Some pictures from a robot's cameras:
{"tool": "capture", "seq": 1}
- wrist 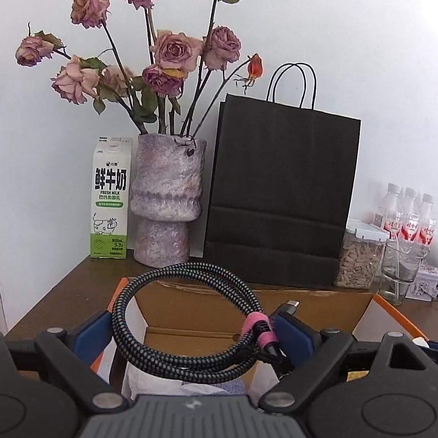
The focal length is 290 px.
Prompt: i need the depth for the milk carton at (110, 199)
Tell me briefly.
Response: Somewhere near 527 millimetres.

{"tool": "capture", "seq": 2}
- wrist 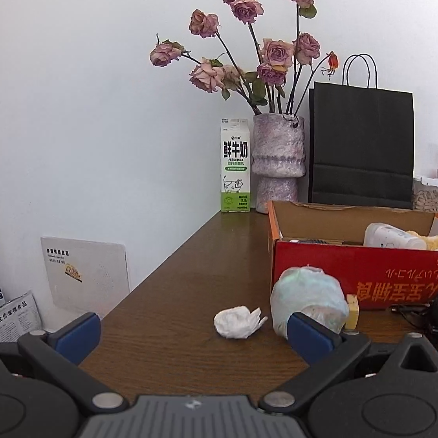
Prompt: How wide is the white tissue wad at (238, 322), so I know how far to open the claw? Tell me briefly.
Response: Around 29 millimetres across.

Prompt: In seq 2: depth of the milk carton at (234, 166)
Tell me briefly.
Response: Around 691 millimetres.

